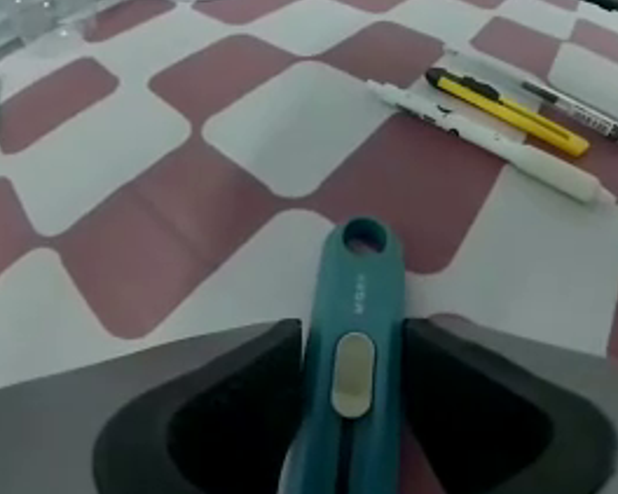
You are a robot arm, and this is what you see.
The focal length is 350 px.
Input: depth of the teal utility knife seen at (349, 254)
Output: Around 11.7 cm.
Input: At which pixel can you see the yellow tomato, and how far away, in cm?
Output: There isn't a yellow tomato in this view.
Input: What's the distance from my viewpoint to point (127, 174)?
Output: 16.1 cm, roughly.
Input: Calculate the distance from point (450, 197) to point (115, 90).
Output: roughly 20.5 cm
